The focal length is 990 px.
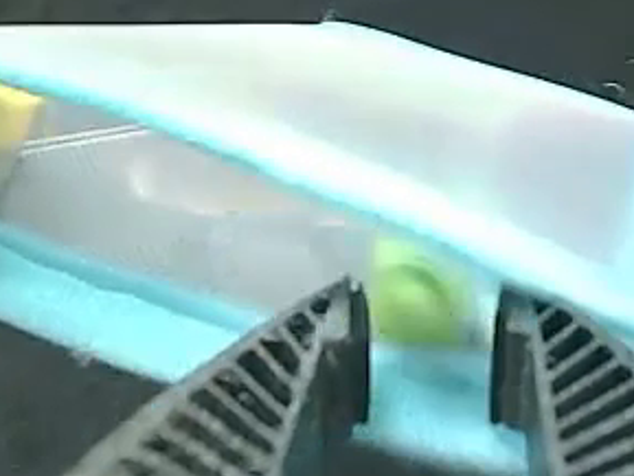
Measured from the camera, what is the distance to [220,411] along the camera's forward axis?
0.395 feet

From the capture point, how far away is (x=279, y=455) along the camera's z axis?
113mm

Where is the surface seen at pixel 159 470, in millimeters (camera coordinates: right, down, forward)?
(-16, 24, 108)

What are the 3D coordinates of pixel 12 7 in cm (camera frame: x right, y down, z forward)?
(-11.0, -8.4, 37.2)

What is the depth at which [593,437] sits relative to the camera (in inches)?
4.26

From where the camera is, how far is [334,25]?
312 millimetres

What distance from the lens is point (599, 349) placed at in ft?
0.41

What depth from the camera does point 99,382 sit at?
30.4cm

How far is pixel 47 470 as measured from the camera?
0.971 feet

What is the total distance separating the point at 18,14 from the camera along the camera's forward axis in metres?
0.37

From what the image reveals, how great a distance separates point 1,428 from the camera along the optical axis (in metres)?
0.30

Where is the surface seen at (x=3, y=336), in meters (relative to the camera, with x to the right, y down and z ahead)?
(-0.093, 0.029, 0.317)
